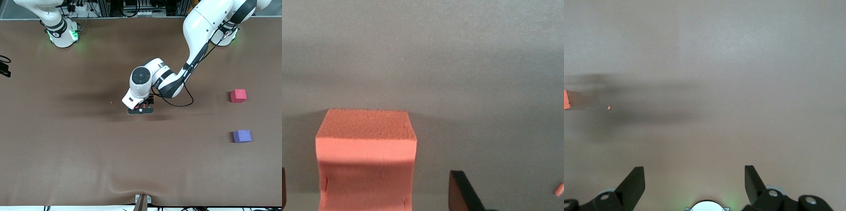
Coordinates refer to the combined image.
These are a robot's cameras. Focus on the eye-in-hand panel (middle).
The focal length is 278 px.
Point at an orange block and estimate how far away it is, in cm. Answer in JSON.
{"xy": [365, 150], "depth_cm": 15.7}
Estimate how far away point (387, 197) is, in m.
0.16
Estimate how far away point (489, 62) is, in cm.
20.9
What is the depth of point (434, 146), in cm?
21.9
